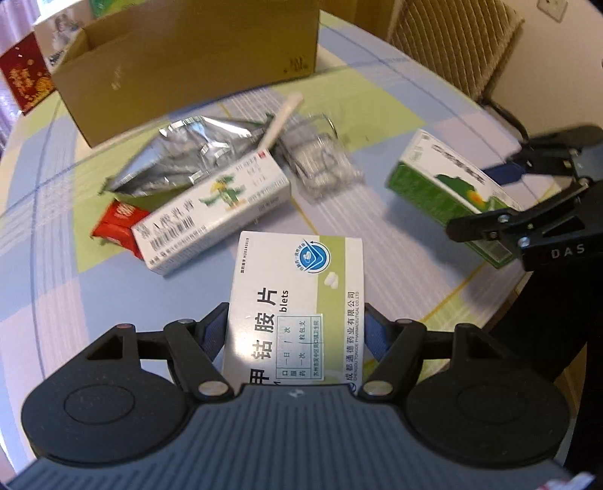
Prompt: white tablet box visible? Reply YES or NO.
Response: YES

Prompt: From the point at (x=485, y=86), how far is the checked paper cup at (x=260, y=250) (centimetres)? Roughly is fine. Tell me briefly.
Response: I can't find the checked paper cup in this picture.

